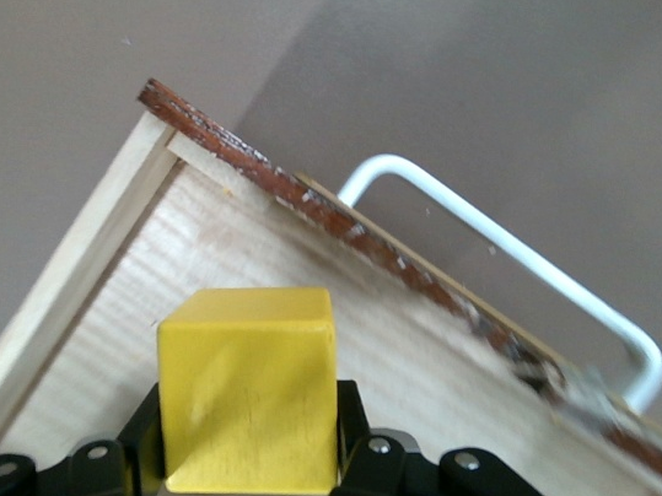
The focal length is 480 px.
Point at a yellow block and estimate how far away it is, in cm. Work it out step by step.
Location: (248, 375)
Opposite edges: (160, 391), (335, 391)
Apparent size = 335 − 160 = 175 px
Real size ≈ 4.7 cm
Distance from the camera = focal length × real size ÷ apparent size = 480 × 4.7 ÷ 175 = 12.9 cm
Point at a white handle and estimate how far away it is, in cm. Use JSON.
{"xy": [646, 381], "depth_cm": 20.9}
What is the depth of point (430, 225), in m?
0.330
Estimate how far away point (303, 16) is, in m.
0.306
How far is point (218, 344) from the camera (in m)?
0.125
